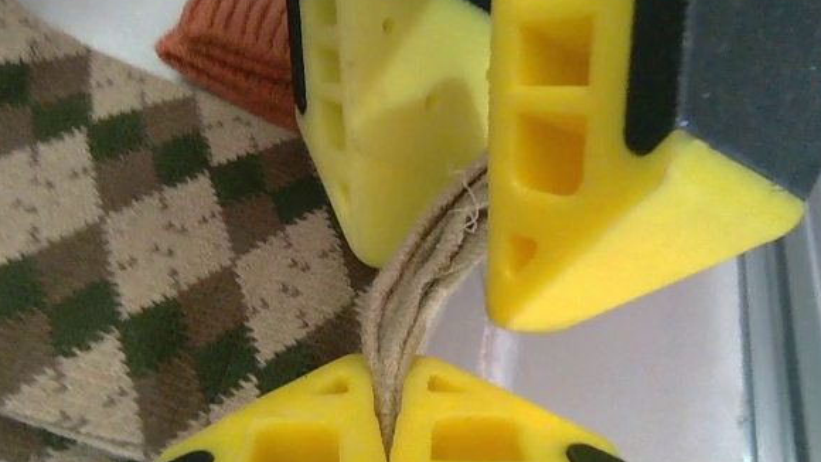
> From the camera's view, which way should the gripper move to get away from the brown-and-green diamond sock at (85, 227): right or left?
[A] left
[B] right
[B] right
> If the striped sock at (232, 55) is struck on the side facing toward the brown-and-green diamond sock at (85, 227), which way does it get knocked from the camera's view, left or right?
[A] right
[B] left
[A] right
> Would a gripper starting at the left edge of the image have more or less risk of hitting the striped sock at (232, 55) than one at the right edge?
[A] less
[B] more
[B] more
